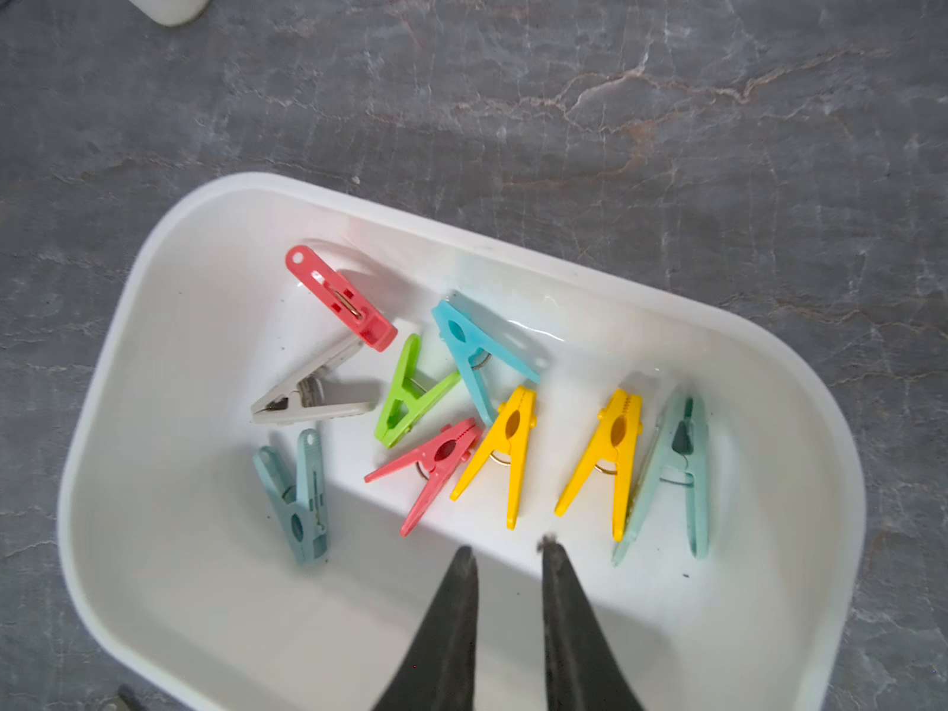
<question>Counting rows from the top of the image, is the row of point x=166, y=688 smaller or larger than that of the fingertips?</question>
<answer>Larger.</answer>
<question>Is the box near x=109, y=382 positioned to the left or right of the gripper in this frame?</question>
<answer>Left.</answer>
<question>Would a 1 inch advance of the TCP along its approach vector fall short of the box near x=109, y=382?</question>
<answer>Yes.</answer>
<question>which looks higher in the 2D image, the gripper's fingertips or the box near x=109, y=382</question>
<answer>The box near x=109, y=382.</answer>
